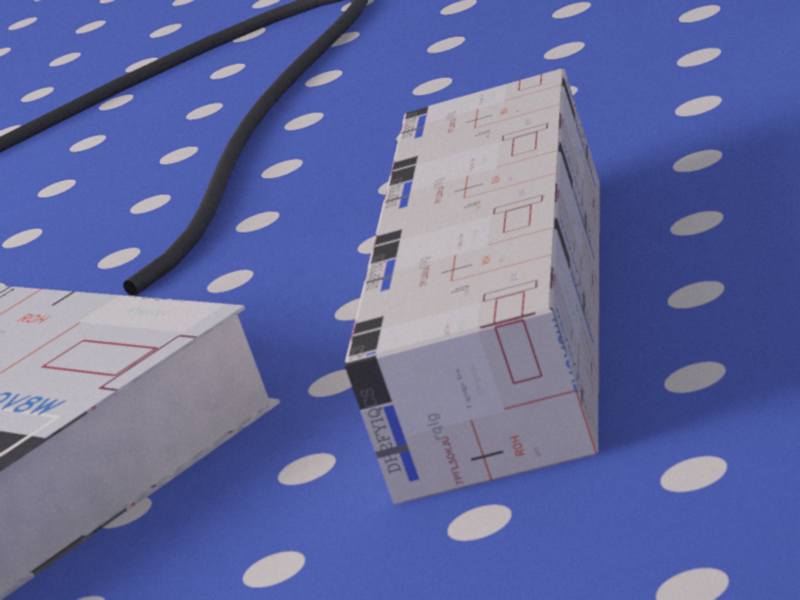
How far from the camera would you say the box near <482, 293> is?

56.5 centimetres

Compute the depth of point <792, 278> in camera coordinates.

61.4 centimetres

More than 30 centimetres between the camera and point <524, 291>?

yes

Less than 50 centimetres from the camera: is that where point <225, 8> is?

no

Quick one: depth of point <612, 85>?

80.8 centimetres

